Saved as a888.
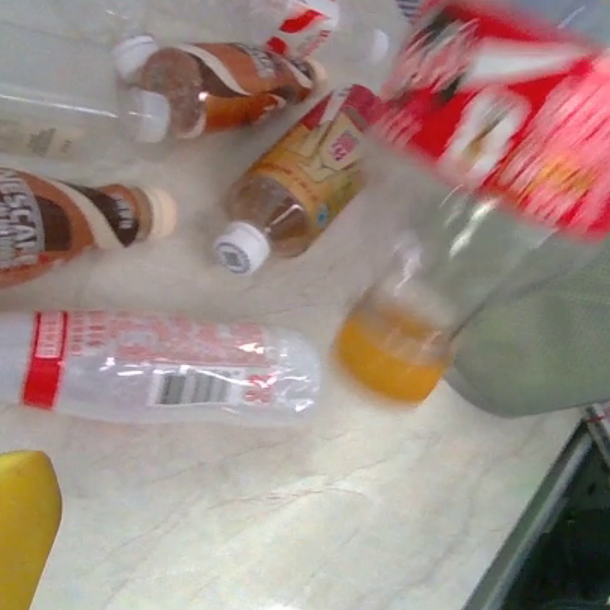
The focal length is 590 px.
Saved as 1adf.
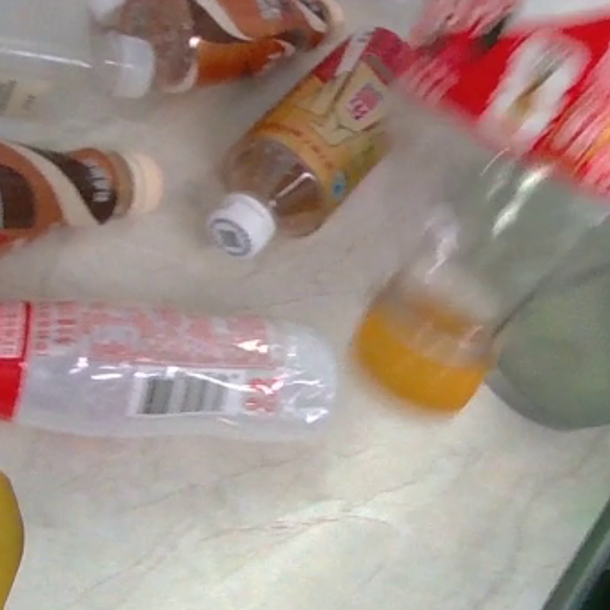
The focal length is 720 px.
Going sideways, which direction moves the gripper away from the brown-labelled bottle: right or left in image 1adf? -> right
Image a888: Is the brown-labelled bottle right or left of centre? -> left
